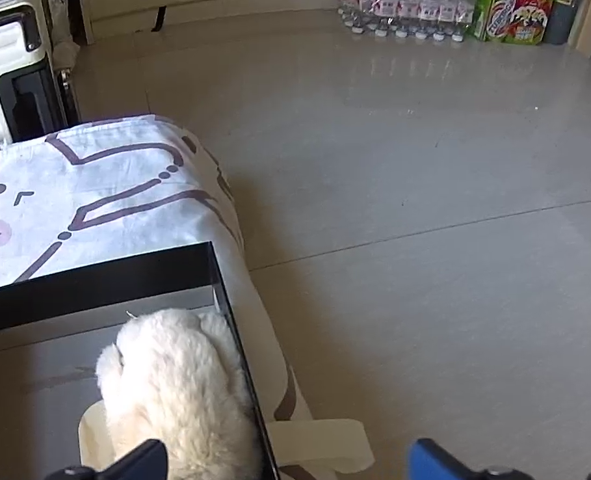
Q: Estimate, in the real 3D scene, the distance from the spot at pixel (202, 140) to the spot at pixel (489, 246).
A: Somewhere around 52.1cm.
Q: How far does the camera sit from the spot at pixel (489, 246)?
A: Around 69.7cm.
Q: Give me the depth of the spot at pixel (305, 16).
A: Close to 137.1cm.
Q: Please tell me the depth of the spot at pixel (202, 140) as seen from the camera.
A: Maybe 85.8cm.
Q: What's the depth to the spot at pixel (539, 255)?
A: About 69.4cm from the camera.
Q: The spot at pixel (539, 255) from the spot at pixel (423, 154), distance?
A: About 28.2cm.
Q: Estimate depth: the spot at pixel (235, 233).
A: Its depth is about 49.6cm.
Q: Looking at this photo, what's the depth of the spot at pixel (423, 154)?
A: Roughly 85.8cm from the viewpoint.
